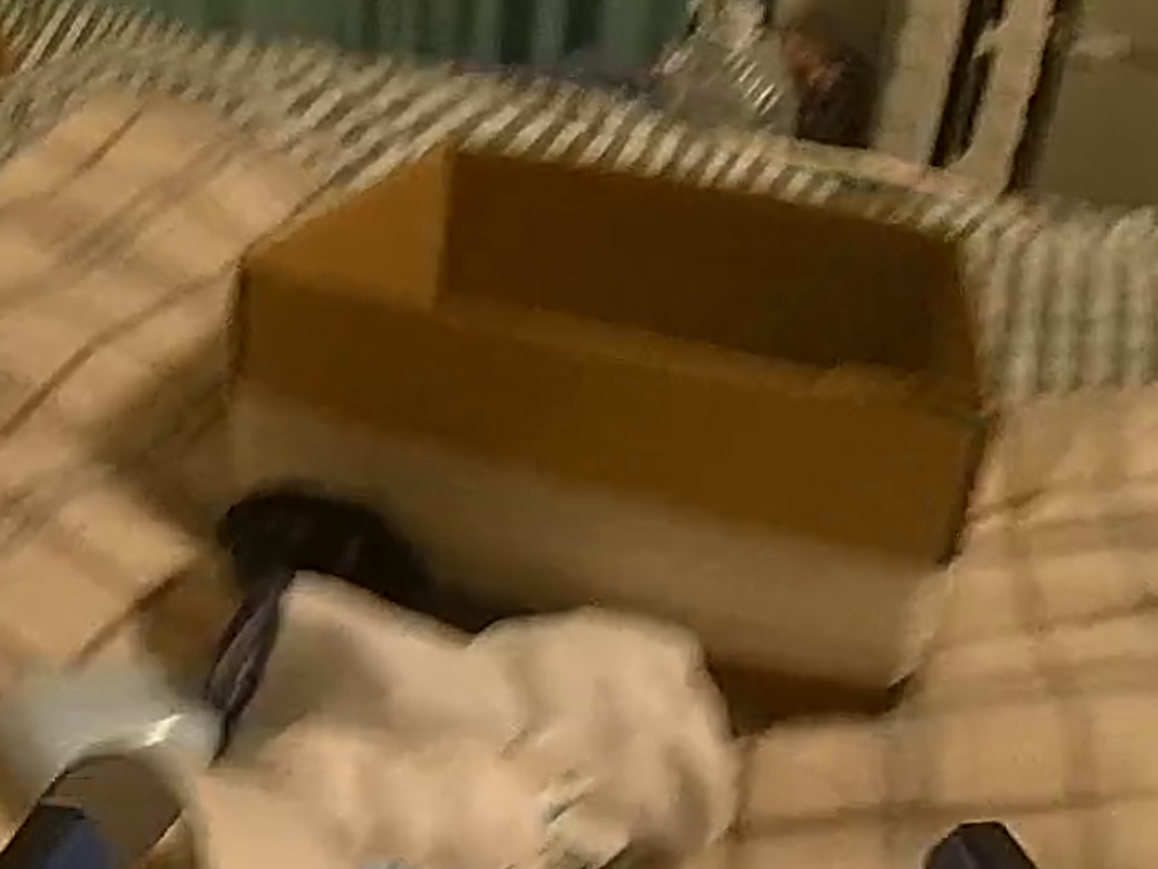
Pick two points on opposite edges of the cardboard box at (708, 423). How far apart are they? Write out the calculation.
Physical size ≈ 21.3 cm
Opposite edges: (234, 338), (973, 472)
Size in pixels = √((973 - 234)² + (472 - 338)²) = 751 px
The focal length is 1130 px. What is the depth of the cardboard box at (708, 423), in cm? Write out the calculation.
Depth = focal length × physical size / size in pixels = 1130 × 21.3 / 751 = 32.0 cm
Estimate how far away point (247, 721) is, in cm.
25.6
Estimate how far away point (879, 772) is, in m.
0.282
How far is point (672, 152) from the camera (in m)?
0.657
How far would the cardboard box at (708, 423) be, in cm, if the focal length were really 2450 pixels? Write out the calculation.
Depth = focal length × physical size / size in pixels = 2450 × 21.3 / 751 = 69.5 cm
